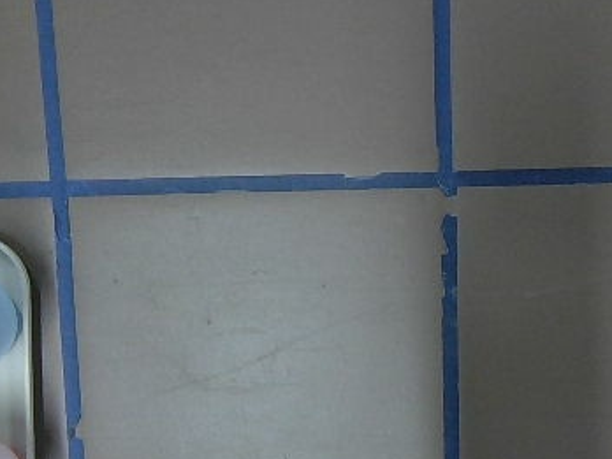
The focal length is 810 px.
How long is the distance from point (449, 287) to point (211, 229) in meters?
0.152

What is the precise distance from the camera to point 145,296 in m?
0.521

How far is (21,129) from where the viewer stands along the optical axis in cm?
51.8

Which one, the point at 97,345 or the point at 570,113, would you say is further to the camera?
the point at 97,345

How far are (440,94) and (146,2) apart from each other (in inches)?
7.26

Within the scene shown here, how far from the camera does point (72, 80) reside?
0.512 meters

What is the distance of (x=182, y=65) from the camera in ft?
1.656

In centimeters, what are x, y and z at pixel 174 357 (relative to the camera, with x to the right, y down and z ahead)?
(-8.2, 8.2, 52.3)

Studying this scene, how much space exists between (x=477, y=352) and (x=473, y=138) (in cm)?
13.4

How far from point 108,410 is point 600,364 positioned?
31.5 centimetres

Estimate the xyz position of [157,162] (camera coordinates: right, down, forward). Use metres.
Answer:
(-0.090, -0.041, 0.512)

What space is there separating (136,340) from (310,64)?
0.670ft

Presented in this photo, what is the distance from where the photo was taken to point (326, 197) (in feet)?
1.651

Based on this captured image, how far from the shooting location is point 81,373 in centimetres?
53.1

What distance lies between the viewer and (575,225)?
48.9 cm

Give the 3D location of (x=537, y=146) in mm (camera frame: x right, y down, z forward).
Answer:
(141, -51, 487)

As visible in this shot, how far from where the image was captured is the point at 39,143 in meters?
0.518

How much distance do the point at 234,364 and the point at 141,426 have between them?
7.3 cm

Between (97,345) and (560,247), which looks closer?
(560,247)

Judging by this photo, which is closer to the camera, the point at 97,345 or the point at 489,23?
the point at 489,23

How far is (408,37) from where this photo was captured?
48.9 cm
